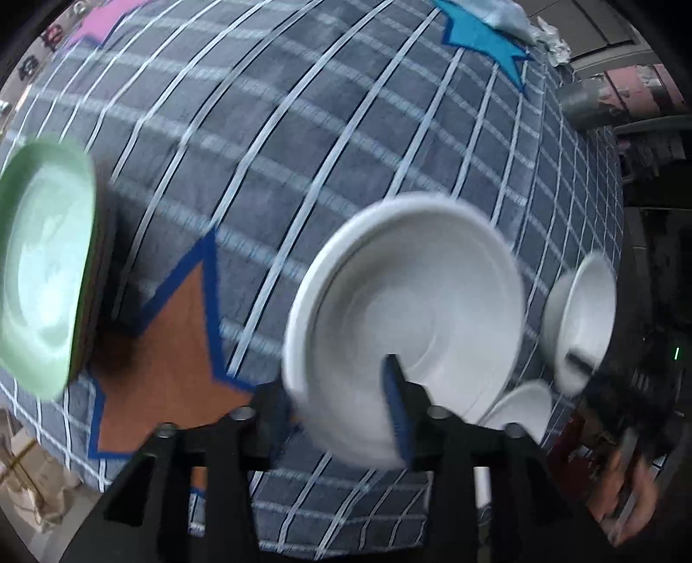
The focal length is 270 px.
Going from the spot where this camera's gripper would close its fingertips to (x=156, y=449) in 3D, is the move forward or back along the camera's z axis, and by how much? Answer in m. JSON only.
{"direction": "back", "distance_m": 0.075}

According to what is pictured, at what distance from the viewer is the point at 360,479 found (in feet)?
0.644

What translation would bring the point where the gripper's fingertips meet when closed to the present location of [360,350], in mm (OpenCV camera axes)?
(10, -8, -5)

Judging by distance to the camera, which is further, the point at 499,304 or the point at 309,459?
the point at 309,459

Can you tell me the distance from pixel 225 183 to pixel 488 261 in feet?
0.499

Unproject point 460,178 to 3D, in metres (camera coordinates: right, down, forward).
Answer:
(0.096, -0.093, 0.182)

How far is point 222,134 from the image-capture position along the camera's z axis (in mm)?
133

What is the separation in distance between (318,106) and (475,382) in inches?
7.71

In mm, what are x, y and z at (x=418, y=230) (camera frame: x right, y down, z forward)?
(33, -28, 108)

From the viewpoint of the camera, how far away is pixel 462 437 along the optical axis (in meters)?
0.063

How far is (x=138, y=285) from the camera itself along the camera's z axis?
13.3cm

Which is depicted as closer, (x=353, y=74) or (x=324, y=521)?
(x=353, y=74)

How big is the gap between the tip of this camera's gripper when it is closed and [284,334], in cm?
4.9

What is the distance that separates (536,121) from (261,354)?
38.2 centimetres

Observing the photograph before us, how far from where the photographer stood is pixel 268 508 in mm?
171

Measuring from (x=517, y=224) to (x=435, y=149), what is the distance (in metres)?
0.109

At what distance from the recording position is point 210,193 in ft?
0.453

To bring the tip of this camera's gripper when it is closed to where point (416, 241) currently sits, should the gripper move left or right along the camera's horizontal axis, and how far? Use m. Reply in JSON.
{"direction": "right", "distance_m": 0.033}

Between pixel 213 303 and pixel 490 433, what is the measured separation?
153 millimetres

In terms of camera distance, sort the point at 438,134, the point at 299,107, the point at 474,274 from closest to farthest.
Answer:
1. the point at 474,274
2. the point at 299,107
3. the point at 438,134

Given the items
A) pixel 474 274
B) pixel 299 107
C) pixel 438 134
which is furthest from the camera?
pixel 438 134

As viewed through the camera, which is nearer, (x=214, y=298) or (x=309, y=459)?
(x=214, y=298)

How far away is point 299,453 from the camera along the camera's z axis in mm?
178

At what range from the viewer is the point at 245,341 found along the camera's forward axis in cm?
15.7

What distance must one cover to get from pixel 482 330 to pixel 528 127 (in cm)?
26.0

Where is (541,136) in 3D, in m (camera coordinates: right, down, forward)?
(0.242, -0.190, 0.207)

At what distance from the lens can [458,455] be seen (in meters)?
0.057
